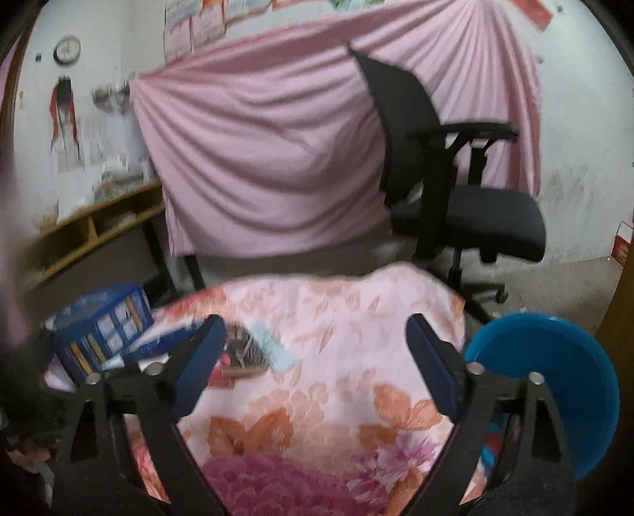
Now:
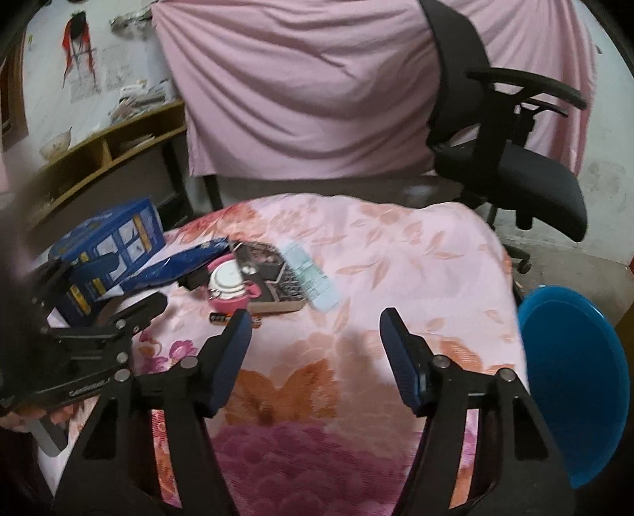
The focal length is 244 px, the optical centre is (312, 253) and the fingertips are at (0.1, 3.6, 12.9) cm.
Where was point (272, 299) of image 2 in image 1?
[241, 366]
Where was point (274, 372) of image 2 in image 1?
[245, 419]
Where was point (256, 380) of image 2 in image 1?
[232, 425]
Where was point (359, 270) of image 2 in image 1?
[309, 338]
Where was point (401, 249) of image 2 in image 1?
[344, 317]
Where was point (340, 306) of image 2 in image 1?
[295, 367]
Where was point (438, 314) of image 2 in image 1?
[372, 365]
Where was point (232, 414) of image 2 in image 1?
[214, 448]
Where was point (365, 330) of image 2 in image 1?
[314, 383]
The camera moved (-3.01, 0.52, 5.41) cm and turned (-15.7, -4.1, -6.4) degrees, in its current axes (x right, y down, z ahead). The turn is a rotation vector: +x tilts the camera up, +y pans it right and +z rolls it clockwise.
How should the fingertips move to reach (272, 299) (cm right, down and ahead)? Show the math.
In image 1: (241, 366)
Lens distortion: too large to triangulate
Depth ≈ 17.1 cm
Right of the camera = (x - centre x) * depth / focal length = (272 - 312) * 17.1 / 244 = -2.8 cm
Down from the camera = (y - centre y) * depth / focal length = (299 - 253) * 17.1 / 244 = 3.2 cm
Offset = (right, down, depth) - fingertips = (-2.8, 3.2, 17.1) - (0.1, 3.6, 12.9) = (-2.9, -0.4, 4.2) cm
Between the fingers? no
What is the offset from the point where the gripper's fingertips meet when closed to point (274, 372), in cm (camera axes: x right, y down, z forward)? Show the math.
In image 1: (245, 419)
Lens distortion: too large to triangulate
Depth ≈ 13.7 cm
Right of the camera ≈ -2.4 cm
Down from the camera ≈ 7.4 cm
Offset = (right, down, depth) - fingertips = (-2.4, 7.4, 13.7) - (0.1, 3.6, 12.9) = (-2.5, 3.8, 0.8) cm
Between the fingers? no
